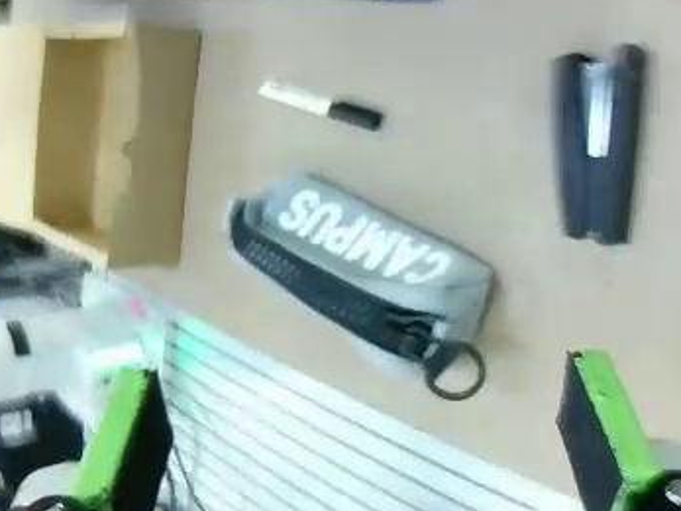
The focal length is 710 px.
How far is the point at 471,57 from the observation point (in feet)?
1.60

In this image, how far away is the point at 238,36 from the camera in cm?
64.9

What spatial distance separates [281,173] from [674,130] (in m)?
0.34

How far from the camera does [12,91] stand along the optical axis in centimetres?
77.6

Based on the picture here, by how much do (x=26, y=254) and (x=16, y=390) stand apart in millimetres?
1917

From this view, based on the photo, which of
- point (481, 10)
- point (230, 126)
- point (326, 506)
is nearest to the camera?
point (481, 10)

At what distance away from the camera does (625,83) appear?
39.0 cm

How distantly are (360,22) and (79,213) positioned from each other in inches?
18.08

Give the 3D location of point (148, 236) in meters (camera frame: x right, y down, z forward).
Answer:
(-0.192, -0.017, 0.700)

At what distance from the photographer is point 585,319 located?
45.0 cm

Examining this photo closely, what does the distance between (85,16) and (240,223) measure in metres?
0.47

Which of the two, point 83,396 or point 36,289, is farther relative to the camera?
point 36,289

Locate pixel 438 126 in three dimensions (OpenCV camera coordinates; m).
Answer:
(0.072, -0.093, 0.513)

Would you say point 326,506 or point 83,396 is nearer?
point 326,506

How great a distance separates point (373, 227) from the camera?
1.750ft

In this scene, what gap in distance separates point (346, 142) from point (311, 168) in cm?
4.4

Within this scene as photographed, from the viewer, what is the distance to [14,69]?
0.77 metres

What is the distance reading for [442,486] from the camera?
0.71 m

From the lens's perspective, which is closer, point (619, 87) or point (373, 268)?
point (619, 87)

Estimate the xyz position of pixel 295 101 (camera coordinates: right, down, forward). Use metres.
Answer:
(-0.038, -0.131, 0.601)

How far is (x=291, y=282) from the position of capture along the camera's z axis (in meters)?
0.50

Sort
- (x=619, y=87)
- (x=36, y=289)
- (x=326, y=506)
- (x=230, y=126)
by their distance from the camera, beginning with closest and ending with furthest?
(x=619, y=87) → (x=230, y=126) → (x=326, y=506) → (x=36, y=289)

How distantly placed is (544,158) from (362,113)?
0.15 m
